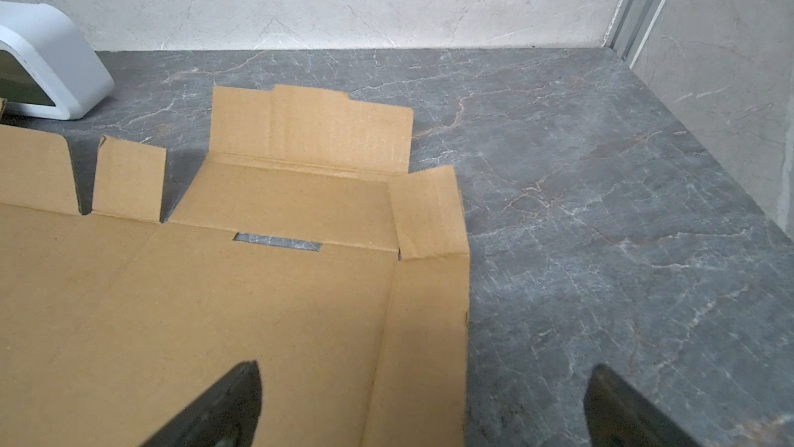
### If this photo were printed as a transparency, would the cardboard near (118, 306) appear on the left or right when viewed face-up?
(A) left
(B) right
(A) left

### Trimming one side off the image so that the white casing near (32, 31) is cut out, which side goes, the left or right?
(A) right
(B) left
(B) left

